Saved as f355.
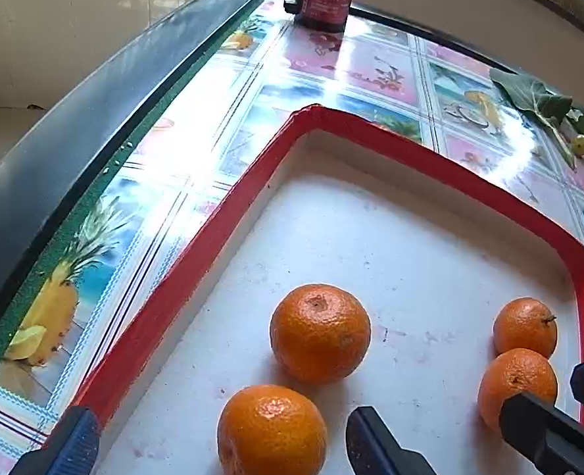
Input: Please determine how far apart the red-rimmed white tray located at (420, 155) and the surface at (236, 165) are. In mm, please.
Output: about 100 mm
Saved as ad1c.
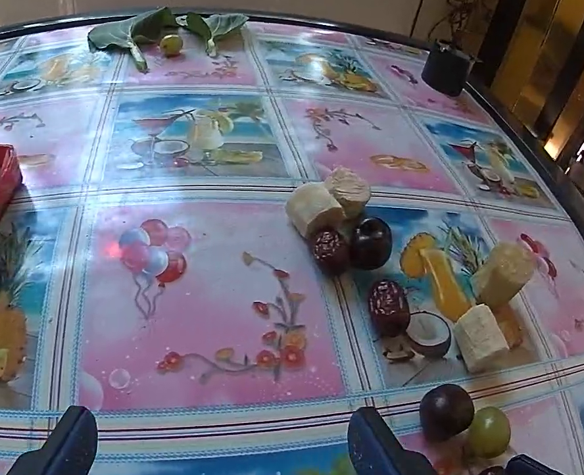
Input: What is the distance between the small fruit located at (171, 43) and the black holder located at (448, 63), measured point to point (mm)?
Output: about 312 mm
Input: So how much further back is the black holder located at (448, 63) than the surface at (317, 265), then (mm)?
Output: about 225 mm
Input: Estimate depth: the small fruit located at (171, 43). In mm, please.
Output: about 369 mm
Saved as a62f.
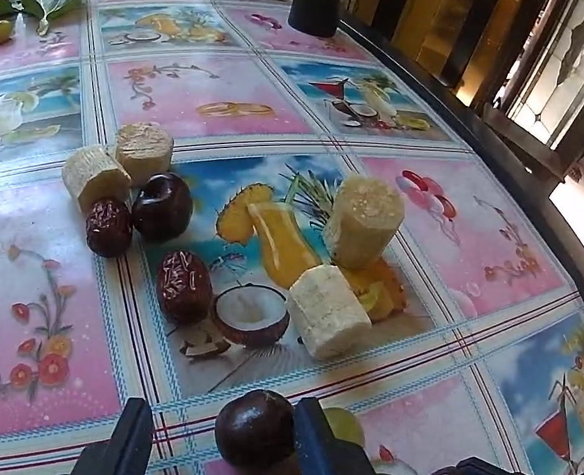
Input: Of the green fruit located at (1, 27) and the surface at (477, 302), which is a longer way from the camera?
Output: the green fruit located at (1, 27)
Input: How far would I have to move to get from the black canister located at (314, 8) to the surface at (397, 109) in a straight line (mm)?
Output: about 160 mm
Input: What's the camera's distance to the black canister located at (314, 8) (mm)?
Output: about 388 mm
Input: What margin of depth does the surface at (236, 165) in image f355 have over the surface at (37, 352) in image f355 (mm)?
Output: about 87 mm
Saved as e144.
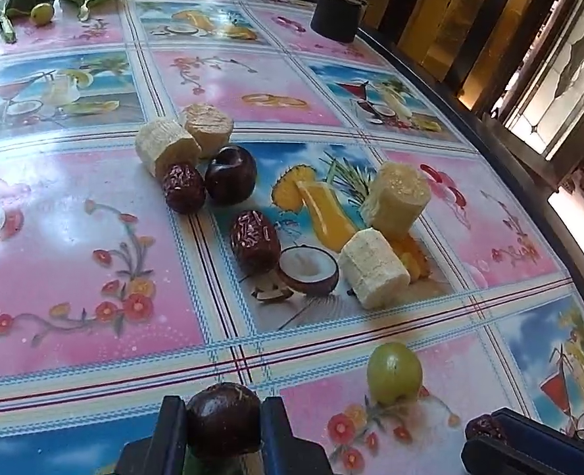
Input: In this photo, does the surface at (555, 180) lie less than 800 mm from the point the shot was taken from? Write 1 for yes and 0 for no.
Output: 0
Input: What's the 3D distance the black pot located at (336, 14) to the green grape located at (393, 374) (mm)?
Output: about 416 mm
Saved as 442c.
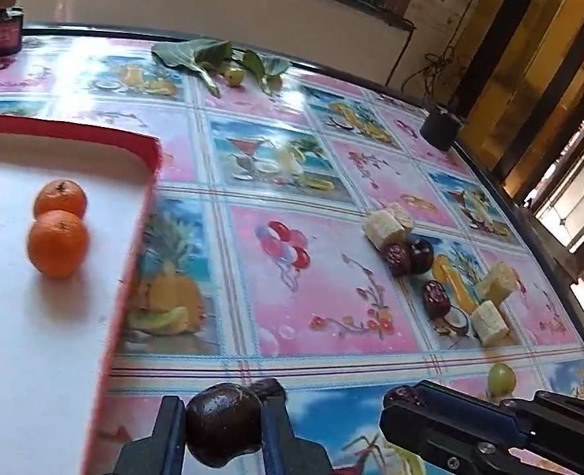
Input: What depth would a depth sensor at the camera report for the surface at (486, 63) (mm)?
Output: about 1262 mm
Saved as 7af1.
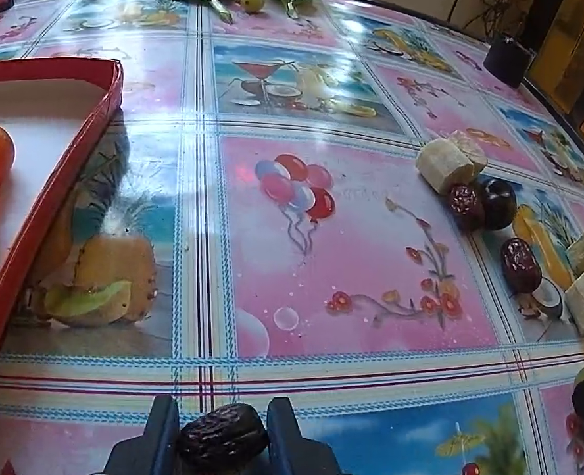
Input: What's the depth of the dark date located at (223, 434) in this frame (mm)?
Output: about 99 mm
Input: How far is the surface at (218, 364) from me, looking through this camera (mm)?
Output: about 126 mm
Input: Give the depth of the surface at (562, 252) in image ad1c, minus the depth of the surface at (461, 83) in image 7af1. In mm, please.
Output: -76 mm
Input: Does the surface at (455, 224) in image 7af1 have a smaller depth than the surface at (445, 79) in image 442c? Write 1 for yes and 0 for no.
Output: 1
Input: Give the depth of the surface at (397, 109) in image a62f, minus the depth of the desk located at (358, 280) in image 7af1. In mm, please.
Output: 165 mm
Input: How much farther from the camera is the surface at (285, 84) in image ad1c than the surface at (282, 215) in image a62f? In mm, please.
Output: 171 mm
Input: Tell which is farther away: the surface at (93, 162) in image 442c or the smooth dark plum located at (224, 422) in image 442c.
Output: the surface at (93, 162) in image 442c
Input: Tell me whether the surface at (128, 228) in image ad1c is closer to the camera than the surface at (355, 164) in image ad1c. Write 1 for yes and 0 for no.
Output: 1
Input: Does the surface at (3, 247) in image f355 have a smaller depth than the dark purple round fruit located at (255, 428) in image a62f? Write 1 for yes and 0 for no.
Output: 0
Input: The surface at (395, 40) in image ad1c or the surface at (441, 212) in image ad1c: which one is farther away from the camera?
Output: the surface at (395, 40) in image ad1c
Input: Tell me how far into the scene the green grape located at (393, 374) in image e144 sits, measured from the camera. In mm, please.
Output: about 143 mm
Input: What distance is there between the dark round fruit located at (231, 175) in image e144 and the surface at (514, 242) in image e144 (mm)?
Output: about 216 mm
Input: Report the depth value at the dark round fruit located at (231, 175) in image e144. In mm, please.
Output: about 182 mm
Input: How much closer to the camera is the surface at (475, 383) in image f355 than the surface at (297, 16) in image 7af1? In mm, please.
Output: 223 mm
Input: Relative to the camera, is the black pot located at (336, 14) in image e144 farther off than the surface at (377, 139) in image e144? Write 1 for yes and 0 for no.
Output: 1
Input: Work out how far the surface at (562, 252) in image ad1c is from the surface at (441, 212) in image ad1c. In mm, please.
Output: about 129 mm
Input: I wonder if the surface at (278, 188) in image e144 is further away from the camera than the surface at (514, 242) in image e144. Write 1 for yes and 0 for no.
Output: 0
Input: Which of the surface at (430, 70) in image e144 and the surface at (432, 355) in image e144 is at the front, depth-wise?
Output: the surface at (432, 355) in image e144
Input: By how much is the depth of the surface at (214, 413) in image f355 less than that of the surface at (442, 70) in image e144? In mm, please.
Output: 1127 mm
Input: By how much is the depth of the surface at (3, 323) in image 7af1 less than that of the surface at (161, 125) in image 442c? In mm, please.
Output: 238 mm
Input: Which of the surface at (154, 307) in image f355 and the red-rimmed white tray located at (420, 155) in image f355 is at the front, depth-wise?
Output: the surface at (154, 307) in image f355
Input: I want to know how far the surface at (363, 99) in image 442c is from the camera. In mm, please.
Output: about 596 mm
